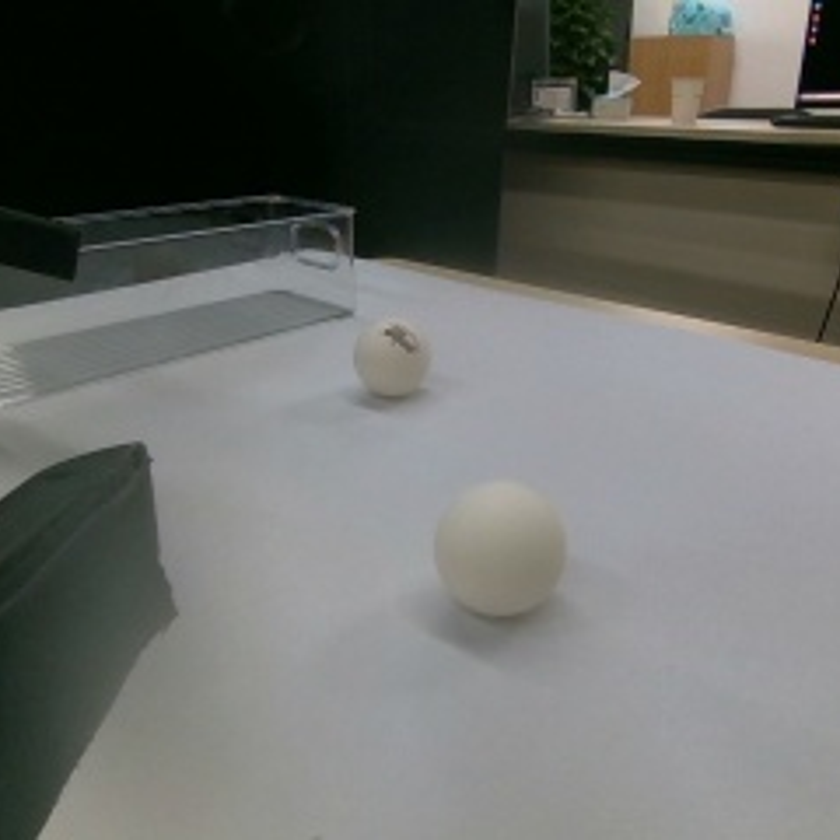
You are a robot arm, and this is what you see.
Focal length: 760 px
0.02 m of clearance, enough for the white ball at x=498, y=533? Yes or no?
no
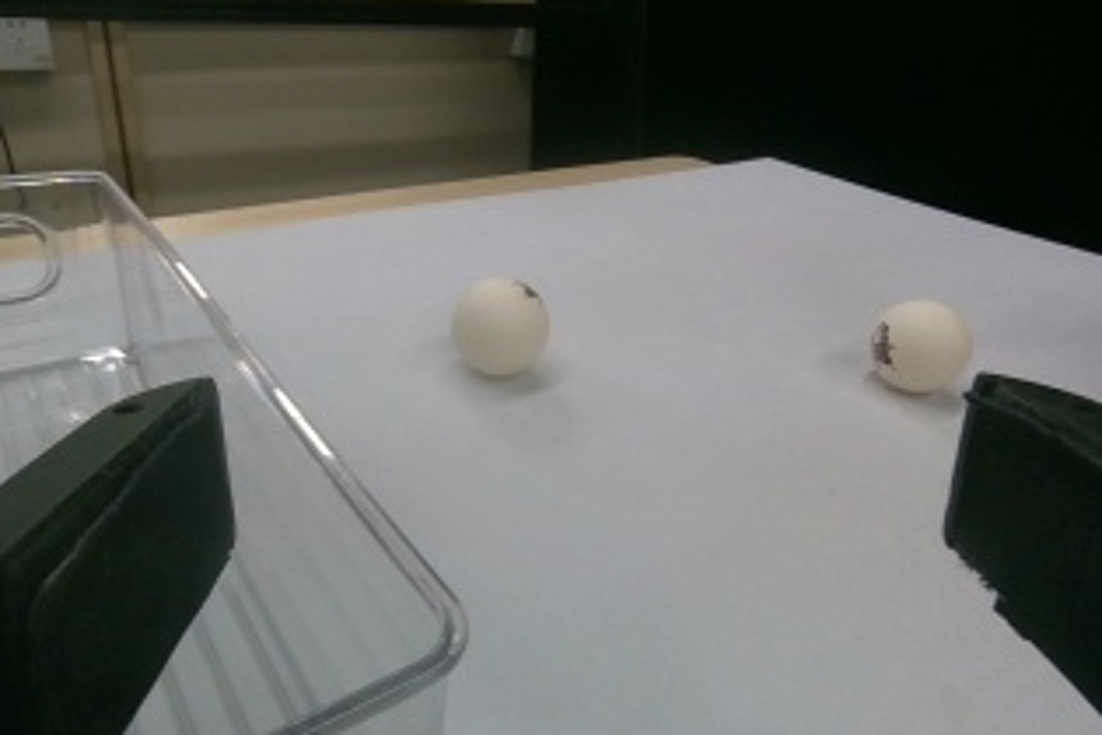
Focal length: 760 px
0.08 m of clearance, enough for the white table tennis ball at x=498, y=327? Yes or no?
yes
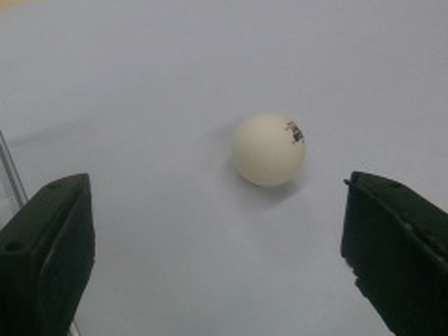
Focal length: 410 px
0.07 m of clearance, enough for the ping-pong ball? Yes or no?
yes
